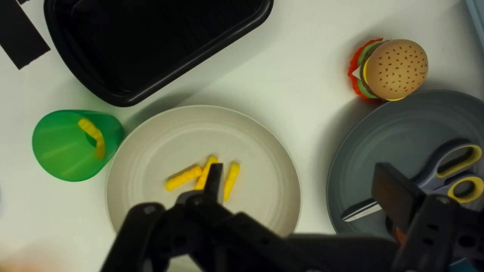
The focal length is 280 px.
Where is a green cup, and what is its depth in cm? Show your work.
Pixel: (60, 158)
Opposite edges: (78, 109), (78, 181)
Apparent size = 181 - 109 = 72 px
Actual size ≈ 7.9 cm
Distance from the camera = focal length · actual size / apparent size = 280 · 7.9 / 72 = 30.7 cm
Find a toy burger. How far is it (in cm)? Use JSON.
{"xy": [397, 70], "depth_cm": 29.8}
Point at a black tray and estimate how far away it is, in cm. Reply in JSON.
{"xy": [177, 71], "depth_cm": 33.0}
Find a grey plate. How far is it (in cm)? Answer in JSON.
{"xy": [351, 158], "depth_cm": 37.5}
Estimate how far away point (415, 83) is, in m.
0.303
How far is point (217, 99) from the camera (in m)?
0.363
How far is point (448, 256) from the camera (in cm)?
7.9
